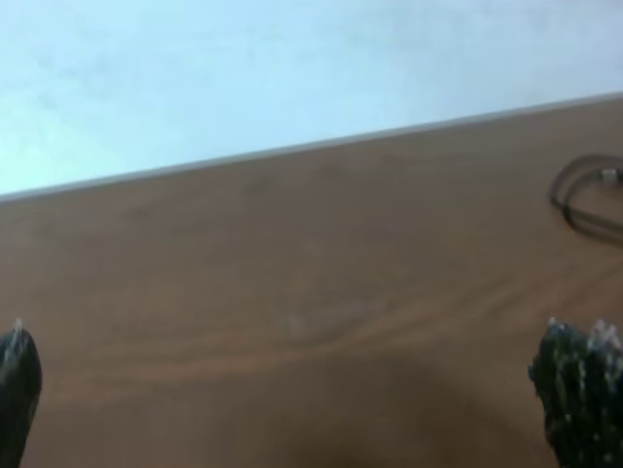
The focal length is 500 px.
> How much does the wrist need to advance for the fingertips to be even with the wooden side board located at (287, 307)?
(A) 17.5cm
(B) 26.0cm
(B)
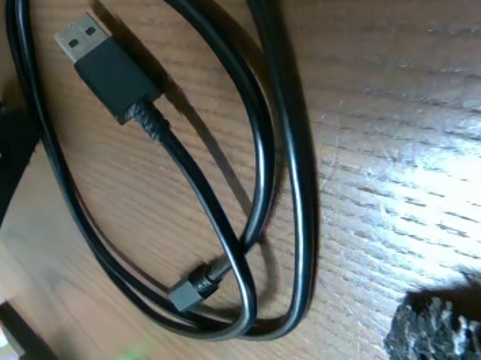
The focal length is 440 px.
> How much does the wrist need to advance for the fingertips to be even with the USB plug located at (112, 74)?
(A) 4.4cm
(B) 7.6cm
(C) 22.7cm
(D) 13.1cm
(A)
